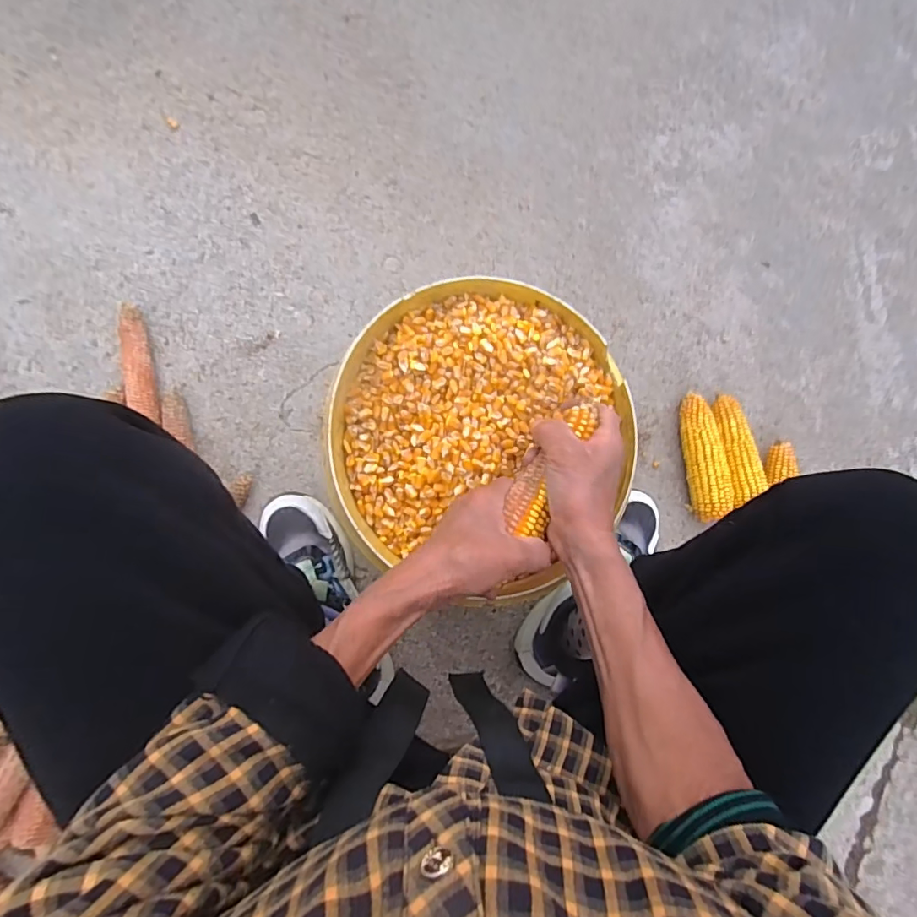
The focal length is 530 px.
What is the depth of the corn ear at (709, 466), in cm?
69.4
